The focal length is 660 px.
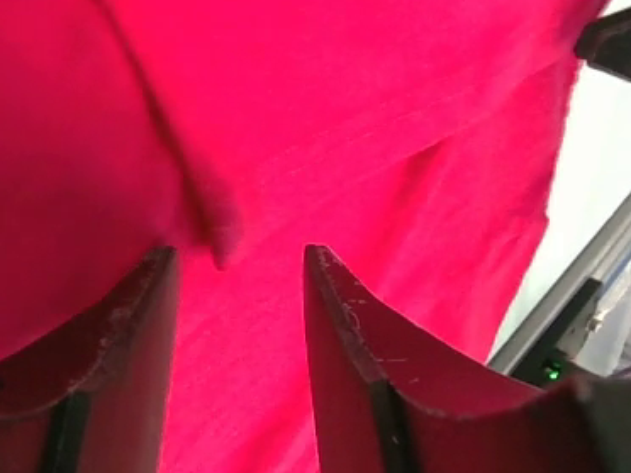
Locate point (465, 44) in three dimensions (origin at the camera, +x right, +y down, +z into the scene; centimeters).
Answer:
(4.5, -5.9, 20.3)

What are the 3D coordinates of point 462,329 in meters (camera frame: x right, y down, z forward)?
(0.065, 0.041, 0.310)

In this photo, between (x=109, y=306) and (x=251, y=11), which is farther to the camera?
(x=251, y=11)

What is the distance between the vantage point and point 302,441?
0.745 ft

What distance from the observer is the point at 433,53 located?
0.19 meters

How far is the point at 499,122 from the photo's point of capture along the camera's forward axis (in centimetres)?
25.7

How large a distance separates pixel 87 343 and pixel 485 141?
196 millimetres

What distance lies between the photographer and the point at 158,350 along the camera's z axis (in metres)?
0.12

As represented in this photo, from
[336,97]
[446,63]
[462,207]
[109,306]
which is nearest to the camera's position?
[109,306]

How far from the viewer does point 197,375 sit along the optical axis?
0.17 m

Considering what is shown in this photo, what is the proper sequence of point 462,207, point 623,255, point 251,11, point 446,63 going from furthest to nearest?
point 623,255 > point 462,207 > point 446,63 > point 251,11

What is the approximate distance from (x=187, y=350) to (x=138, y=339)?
0.226 feet

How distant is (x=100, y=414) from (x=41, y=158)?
5.4cm

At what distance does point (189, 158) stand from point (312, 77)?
0.04 metres

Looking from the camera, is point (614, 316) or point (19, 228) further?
point (614, 316)

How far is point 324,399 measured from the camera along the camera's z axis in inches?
4.66

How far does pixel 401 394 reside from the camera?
7.3 centimetres

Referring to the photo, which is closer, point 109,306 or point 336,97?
point 109,306

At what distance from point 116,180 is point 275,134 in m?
0.04

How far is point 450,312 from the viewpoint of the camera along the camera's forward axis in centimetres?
29.2

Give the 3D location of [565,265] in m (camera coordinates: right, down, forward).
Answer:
(0.161, 0.017, 0.450)

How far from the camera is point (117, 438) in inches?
3.38

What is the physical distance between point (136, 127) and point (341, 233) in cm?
8.9
